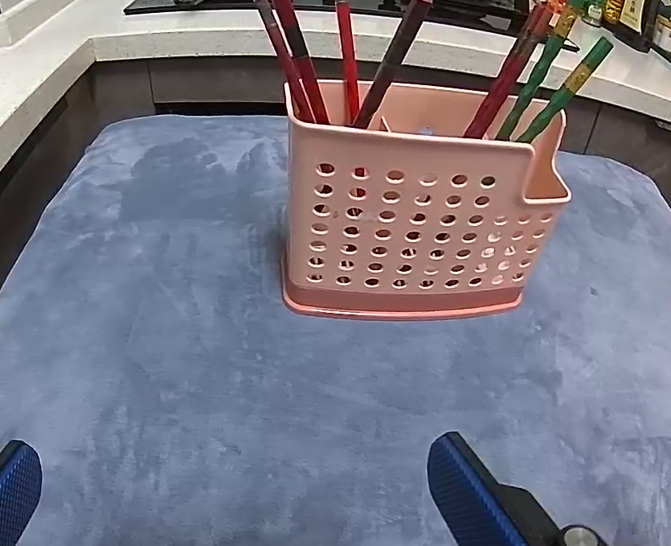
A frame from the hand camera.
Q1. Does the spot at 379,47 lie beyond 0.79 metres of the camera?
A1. Nope.

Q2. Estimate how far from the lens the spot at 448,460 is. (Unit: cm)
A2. 10.7

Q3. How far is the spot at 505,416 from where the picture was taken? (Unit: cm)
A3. 30.3

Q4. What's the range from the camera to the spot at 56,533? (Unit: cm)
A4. 21.3

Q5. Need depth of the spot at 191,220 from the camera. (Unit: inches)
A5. 15.7

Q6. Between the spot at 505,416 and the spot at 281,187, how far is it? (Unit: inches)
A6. 10.6

